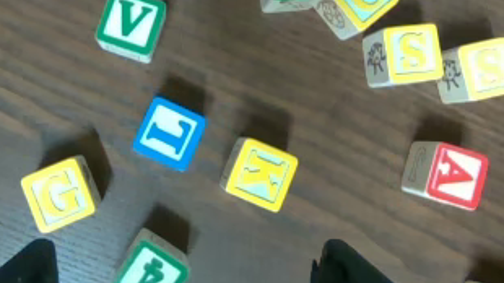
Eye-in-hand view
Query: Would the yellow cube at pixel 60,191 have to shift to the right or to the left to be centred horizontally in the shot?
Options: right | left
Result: right
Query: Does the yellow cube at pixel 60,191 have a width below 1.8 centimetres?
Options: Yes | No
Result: No
